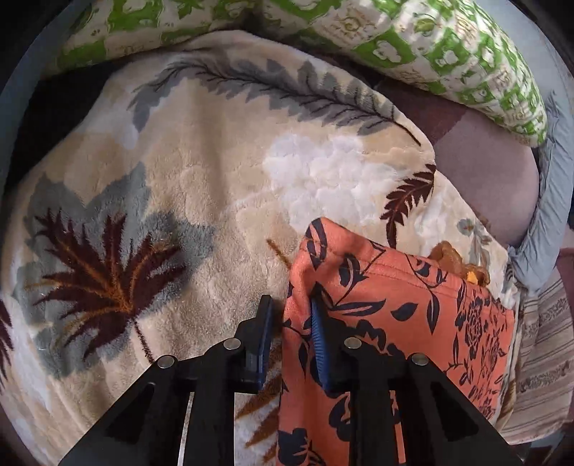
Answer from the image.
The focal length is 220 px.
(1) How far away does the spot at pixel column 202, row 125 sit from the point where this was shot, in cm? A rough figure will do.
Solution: The spot at pixel column 202, row 125 sits about 12 cm away.
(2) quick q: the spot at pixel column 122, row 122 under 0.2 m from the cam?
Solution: yep
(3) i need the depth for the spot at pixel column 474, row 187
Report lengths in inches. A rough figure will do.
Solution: It's 12 in away.
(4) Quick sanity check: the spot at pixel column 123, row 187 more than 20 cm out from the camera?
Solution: nope
